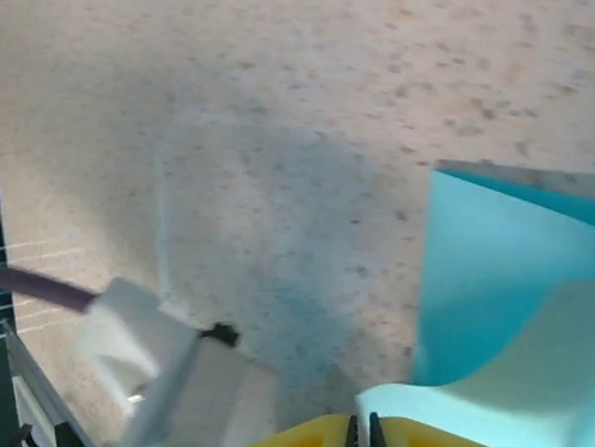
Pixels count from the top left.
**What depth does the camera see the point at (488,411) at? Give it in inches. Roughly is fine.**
6 in or so.

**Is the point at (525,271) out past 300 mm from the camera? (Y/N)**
N

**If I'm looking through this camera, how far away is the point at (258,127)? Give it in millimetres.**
212 mm or so.

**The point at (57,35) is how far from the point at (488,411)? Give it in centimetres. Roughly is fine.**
About 36 cm.

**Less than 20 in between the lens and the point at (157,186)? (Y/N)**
Y

